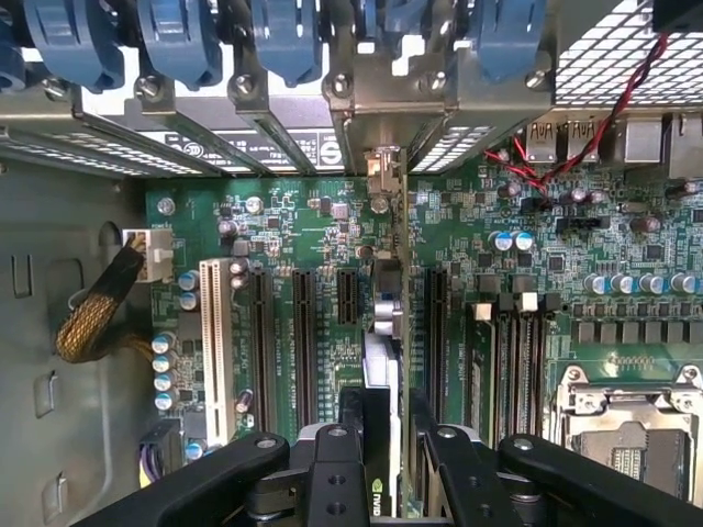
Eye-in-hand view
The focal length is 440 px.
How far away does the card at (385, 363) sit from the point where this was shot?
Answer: 0.151 metres.
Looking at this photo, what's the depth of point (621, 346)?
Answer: 0.205 metres.
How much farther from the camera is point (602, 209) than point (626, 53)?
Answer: 0.088 metres.
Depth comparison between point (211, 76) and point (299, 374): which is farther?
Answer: Point (299, 374).
